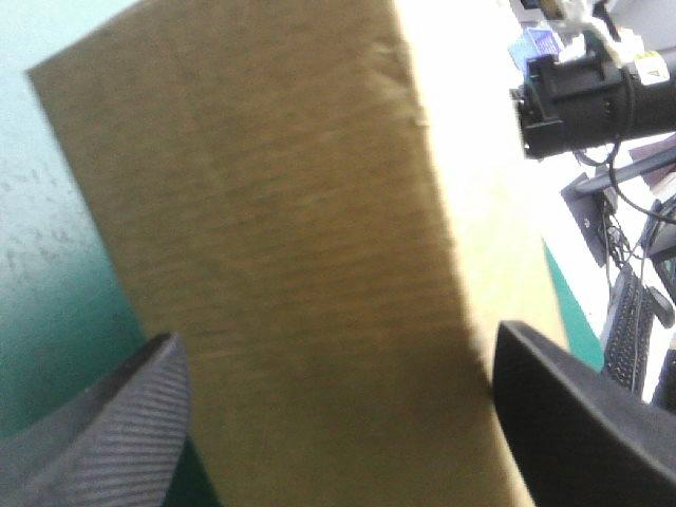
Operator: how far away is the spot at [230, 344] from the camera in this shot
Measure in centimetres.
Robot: 13.6
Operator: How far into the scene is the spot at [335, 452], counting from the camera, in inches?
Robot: 5.3
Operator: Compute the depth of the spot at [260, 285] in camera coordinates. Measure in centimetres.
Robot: 12.7
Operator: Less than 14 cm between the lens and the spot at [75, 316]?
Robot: Nope
